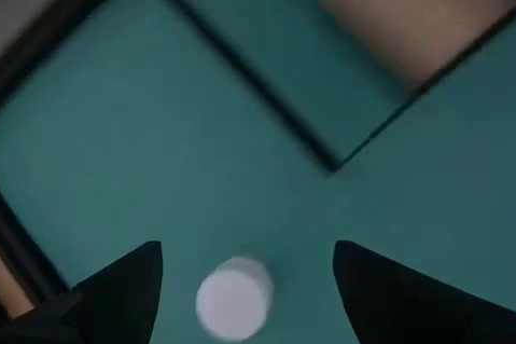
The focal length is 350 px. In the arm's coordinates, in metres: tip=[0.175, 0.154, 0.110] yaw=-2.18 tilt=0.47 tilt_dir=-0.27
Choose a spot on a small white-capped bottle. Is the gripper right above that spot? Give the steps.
Small white-capped bottle: at (235, 300)
Spot straight below the gripper: (263, 244)
Error right in the picture ≈ -0.009 m
Error up in the picture ≈ -0.020 m
Picture right, in the arm's axes = (cos(yaw), sin(yaw)) = (cos(-2.18), sin(-2.18)) = (-0.572, -0.820)
Picture up, in the arm's axes = (-sin(yaw), cos(yaw)) = (0.820, -0.572)
Move = error right * picture right + error up * picture up = -0.009 * (-0.572, -0.820) + (-0.020) * (0.820, -0.572) = (-0.011, 0.019) m
Goal = tip + move = (0.175, 0.154) + (-0.011, 0.019) = (0.164, 0.173) m
Length of the move = sqrt((-0.011)^2 + 0.019^2) = 0.022 m
Lined up (within 0.02 m)? 0.022 >= 0.02, so no
